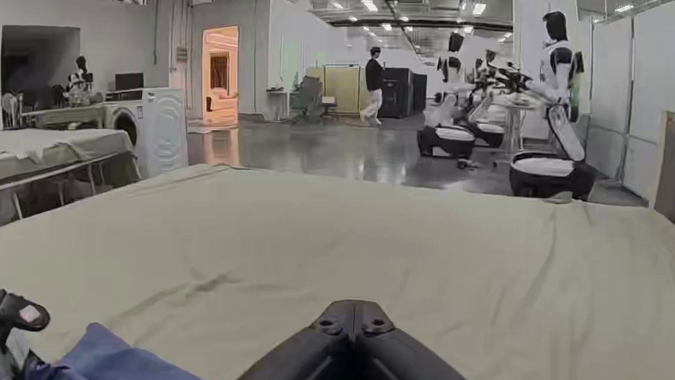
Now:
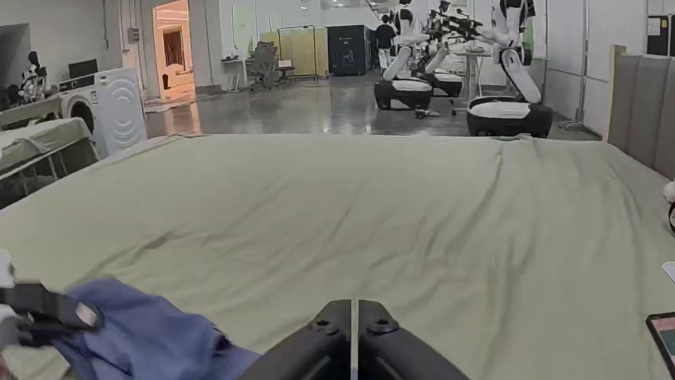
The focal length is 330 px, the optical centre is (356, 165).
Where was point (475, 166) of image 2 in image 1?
[530, 232]
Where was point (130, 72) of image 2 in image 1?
[177, 92]
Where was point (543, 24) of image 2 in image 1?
[588, 79]
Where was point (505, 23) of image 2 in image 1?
[555, 78]
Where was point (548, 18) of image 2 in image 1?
[593, 73]
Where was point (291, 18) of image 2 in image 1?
[337, 55]
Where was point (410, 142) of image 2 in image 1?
[463, 199]
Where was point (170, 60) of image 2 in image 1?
[215, 83]
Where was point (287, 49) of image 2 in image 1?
[331, 86]
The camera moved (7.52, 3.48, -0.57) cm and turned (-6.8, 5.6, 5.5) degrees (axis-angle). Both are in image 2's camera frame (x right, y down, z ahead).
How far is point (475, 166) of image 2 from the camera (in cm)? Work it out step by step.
Same point in image 1: (530, 232)
Lens distortion: too large to triangulate
Estimated depth ≈ 87.3 cm
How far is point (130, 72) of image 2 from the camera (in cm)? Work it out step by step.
Same point in image 1: (177, 92)
Lens distortion: too large to triangulate
Estimated depth ≈ 250.4 cm
